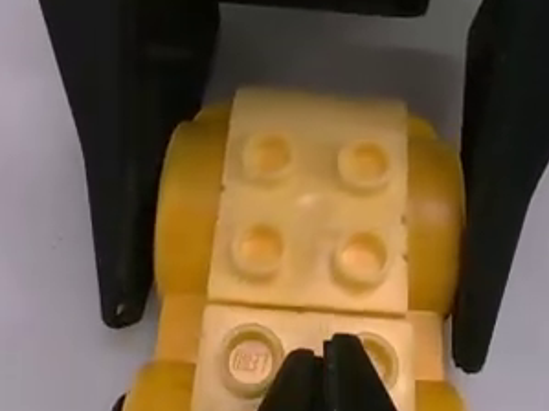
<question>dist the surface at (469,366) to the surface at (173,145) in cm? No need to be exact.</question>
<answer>7 centimeters</answer>
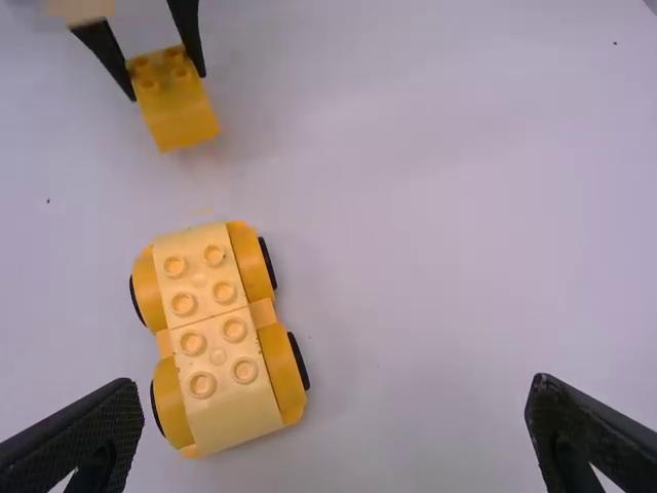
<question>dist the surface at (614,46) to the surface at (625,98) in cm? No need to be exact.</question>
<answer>5 centimeters</answer>
